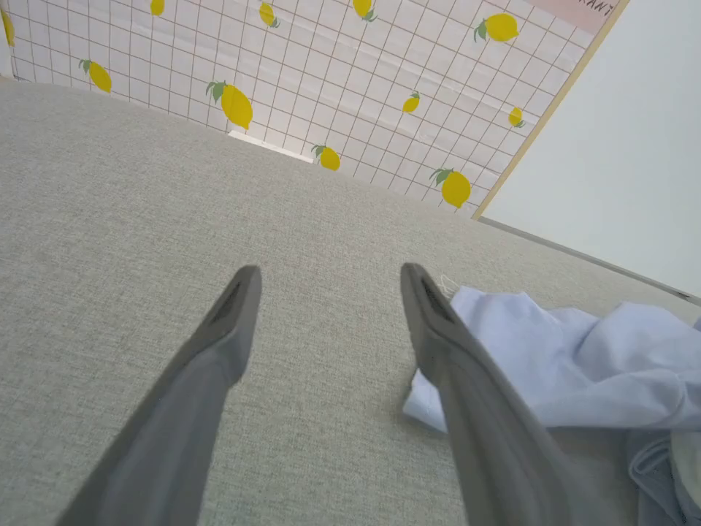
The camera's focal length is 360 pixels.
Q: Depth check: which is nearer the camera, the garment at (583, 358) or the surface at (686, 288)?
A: The garment at (583, 358), by the look of it.
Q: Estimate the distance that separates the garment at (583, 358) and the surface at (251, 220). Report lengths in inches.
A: Close to 10.0 inches.
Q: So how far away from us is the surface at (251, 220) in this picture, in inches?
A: Looks like 10.4 inches.
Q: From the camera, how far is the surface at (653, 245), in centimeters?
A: Roughly 127.6 centimeters from the viewpoint.
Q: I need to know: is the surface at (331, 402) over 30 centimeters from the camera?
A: nope
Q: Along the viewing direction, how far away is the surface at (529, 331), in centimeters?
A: It's 25.5 centimeters away.
